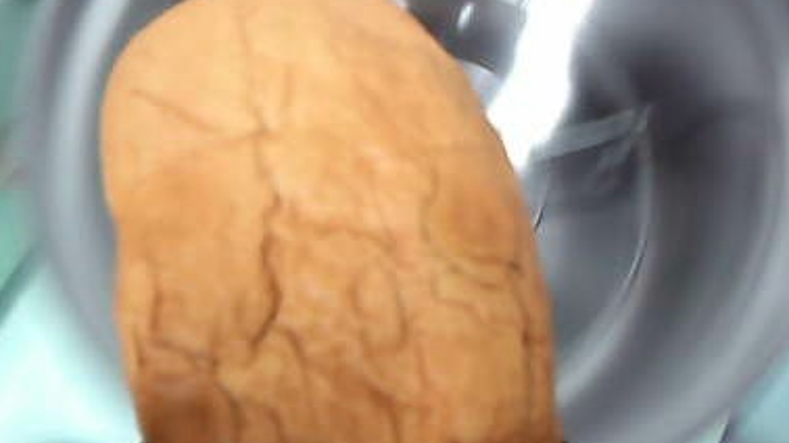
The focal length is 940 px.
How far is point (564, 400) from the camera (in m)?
0.189
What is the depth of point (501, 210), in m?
0.106
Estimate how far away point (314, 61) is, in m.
0.106
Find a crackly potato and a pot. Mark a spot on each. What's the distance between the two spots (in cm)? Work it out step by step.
Crackly potato: pixel (341, 347), depth ≈ 9.4 cm
Pot: pixel (666, 155), depth ≈ 20.6 cm
Difference across the image ≈ 7.6 cm
Depth difference = 20.6 - 9.4 = 11.2 cm
Total distance = √(difference across the image² + depth difference²) = √(7.6² + 11.2²) = 13.5 cm
